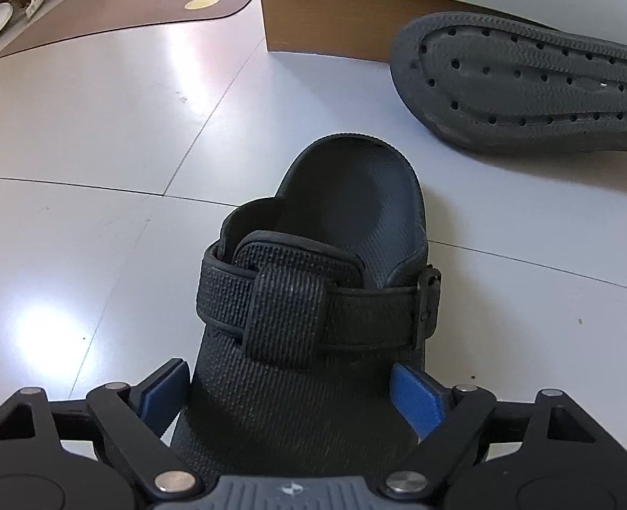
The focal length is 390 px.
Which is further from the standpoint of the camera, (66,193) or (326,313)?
(66,193)

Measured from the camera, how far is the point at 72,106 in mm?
381

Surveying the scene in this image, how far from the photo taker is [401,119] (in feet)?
1.09

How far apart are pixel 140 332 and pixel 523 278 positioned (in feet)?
0.86

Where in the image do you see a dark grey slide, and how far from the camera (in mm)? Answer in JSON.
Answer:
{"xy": [536, 79], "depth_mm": 260}

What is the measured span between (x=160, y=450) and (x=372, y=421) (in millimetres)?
84

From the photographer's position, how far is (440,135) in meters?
0.31

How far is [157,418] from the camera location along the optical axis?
97 mm

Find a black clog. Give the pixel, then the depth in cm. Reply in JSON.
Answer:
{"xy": [324, 286], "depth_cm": 12.5}

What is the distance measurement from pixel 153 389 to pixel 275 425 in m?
0.04

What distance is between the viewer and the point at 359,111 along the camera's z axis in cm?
34.0

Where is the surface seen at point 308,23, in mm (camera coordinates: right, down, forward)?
(-3, -243, 361)

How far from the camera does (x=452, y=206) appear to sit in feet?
0.92

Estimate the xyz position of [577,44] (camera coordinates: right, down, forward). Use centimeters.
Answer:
(22.6, -18.1, 24.2)

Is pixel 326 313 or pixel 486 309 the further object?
pixel 486 309

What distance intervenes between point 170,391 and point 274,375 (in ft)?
0.11

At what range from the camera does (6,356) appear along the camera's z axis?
0.22 meters

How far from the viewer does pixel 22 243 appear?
10.90 inches
